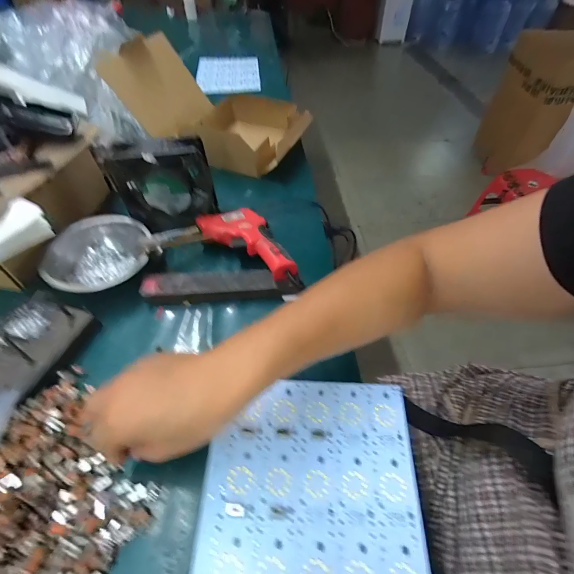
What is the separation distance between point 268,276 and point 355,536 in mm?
276

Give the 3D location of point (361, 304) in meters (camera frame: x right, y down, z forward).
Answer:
(0.067, 0.016, 0.294)

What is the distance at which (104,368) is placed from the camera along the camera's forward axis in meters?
0.37

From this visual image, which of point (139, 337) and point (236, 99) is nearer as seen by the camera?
point (139, 337)

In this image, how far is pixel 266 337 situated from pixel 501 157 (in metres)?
1.97

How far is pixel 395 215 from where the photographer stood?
1.59 metres

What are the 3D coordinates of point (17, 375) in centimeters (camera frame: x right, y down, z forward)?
(-27.1, 9.0, 34.9)

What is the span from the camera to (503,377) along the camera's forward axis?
1.404ft

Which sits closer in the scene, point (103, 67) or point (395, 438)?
point (395, 438)

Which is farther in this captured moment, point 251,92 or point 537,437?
point 251,92

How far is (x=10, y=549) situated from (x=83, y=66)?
0.75 meters

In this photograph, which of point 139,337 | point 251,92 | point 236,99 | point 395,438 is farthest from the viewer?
point 251,92

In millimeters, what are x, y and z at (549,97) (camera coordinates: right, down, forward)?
(1203, -864, 1477)

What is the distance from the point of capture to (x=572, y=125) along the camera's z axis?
1255 millimetres

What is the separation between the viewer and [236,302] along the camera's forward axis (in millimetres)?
420

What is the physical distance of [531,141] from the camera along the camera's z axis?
1604 mm

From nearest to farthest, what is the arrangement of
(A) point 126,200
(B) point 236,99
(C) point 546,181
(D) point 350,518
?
1. (D) point 350,518
2. (A) point 126,200
3. (B) point 236,99
4. (C) point 546,181

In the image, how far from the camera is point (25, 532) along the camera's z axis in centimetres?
25.8

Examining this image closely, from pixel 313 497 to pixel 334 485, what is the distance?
21 mm

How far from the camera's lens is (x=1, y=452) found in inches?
11.15

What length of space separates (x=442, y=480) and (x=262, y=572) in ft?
0.72

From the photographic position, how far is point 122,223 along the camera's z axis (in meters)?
0.47

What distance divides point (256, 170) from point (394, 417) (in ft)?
1.48
